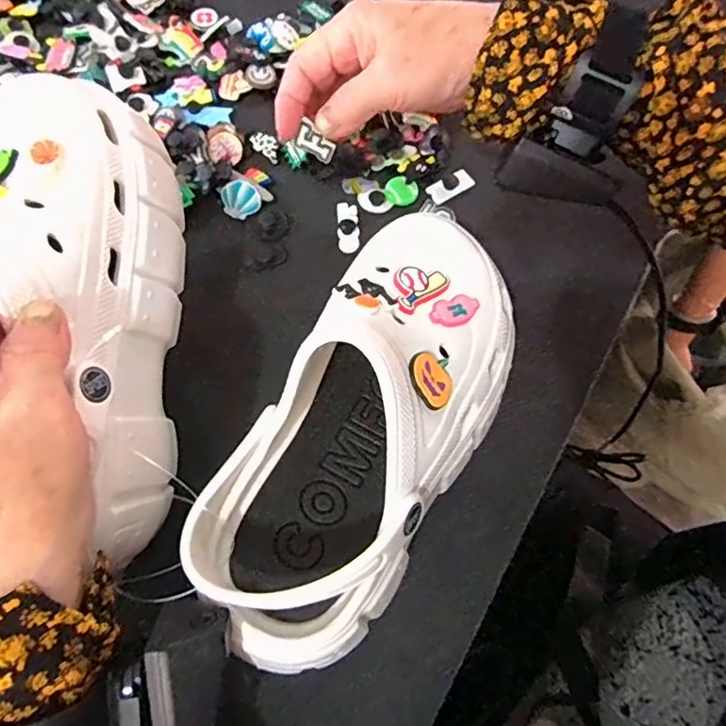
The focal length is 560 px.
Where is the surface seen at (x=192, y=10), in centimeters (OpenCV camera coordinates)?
(-14.4, -29.9, 47.2)

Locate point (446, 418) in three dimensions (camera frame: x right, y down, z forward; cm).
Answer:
(4.0, 2.6, 26.4)

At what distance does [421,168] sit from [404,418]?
0.746ft

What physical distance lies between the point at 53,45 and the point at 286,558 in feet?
1.411

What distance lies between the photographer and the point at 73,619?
19.2 cm

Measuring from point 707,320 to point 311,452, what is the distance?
0.791 metres

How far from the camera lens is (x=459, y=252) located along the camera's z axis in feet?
0.980

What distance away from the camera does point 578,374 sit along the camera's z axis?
959mm

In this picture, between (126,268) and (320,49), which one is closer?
(126,268)

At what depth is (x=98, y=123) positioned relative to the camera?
0.894 feet

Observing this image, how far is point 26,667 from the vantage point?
179 mm

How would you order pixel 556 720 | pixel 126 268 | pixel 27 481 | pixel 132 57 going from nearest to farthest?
pixel 27 481, pixel 126 268, pixel 556 720, pixel 132 57

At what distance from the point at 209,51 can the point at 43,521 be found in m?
0.408

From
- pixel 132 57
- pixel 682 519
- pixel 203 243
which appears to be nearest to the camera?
pixel 203 243

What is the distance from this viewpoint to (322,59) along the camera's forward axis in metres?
0.313

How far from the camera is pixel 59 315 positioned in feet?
0.749

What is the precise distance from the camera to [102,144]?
27.0 cm

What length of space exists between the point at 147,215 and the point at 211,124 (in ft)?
0.565

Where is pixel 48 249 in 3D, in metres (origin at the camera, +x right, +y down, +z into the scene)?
(-0.133, -0.048, 0.236)

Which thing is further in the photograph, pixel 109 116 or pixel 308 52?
pixel 308 52

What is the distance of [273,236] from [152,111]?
0.148m

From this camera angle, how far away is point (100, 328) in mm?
257
